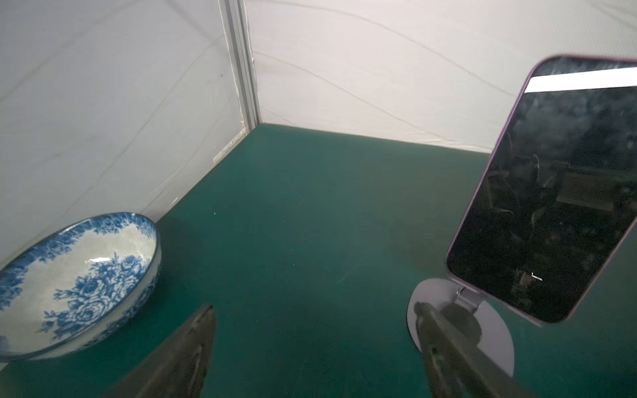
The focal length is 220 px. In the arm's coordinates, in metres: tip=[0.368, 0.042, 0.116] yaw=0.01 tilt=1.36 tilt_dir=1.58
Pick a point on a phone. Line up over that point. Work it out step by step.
Phone: pixel (547, 224)
Going straight down, the gripper lands at: (316, 389)
Offset right in the picture ≈ 0.141 m
Offset up in the picture ≈ 0.050 m
Picture right, in the arm's axes = (cos(yaw), sin(yaw)) = (cos(0.01), sin(0.01)) = (1.000, 0.010)
Picture up, in the arm's axes = (-sin(yaw), cos(yaw)) = (-0.010, 1.000)
Move = offset right * picture right + offset up * picture up = 0.141 * (1.000, 0.010) + 0.050 * (-0.010, 1.000) = (0.140, 0.051) m
New position = tip + move = (0.368, 0.042) + (0.140, 0.051) = (0.508, 0.093) m
Distance to move = sqrt(0.140^2 + 0.051^2) = 0.149 m
Already lined up (within 0.02 m)? 0.149 >= 0.02, so no
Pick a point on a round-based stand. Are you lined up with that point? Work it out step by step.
Round-based stand: pixel (434, 291)
Going straight down, the gripper lands at: (316, 389)
Offset right in the picture ≈ 0.116 m
Offset up in the picture ≈ 0.070 m
Picture right, in the arm's axes = (cos(yaw), sin(yaw)) = (cos(0.01), sin(0.01)) = (1.000, 0.010)
Picture up, in the arm's axes = (-sin(yaw), cos(yaw)) = (-0.010, 1.000)
Move = offset right * picture right + offset up * picture up = 0.116 * (1.000, 0.010) + 0.070 * (-0.010, 1.000) = (0.115, 0.071) m
New position = tip + move = (0.368, 0.042) + (0.115, 0.071) = (0.483, 0.113) m
Distance to move = sqrt(0.115^2 + 0.071^2) = 0.135 m
Lined up (within 0.02 m)? 0.135 >= 0.02, so no
